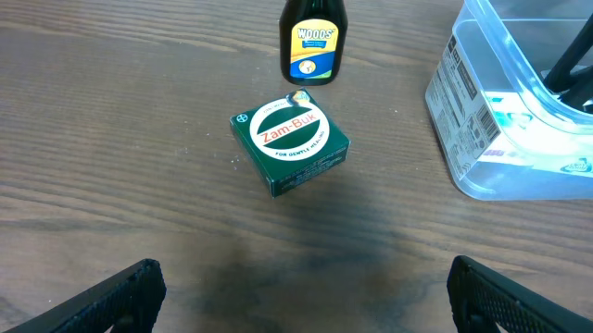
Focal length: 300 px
- Taking the point where the gripper's fingers meet when closed as the origin, give the x, y, z location of the bottle in centimeters along the camera axes, x right, y up, z forward.
= 1.2, 14.1, 12.4
